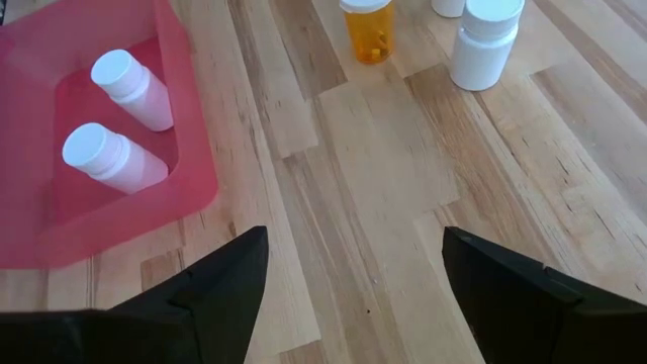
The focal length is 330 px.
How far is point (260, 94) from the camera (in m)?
0.31
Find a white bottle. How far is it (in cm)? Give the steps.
Pixel: (126, 80)
Opposite edges: (121, 106), (153, 73)
Size in the image = sqrt((153 - 121)^2 + (106 - 73)^2) = 46 px
True size: about 3.9 cm
Distance from the camera = focal length * true size / size in the image = 330 * 3.9 / 46 = 28.0 cm
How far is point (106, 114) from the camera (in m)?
0.35
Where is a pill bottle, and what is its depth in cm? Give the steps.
Pixel: (102, 153)
Opposite edges: (104, 183), (126, 137)
Size in the image = sqrt((126 - 104)^2 + (183 - 137)^2) = 51 px
True size: about 3.8 cm
Distance from the camera = focal length * true size / size in the image = 330 * 3.8 / 51 = 24.6 cm
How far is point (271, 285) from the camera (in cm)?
24.2
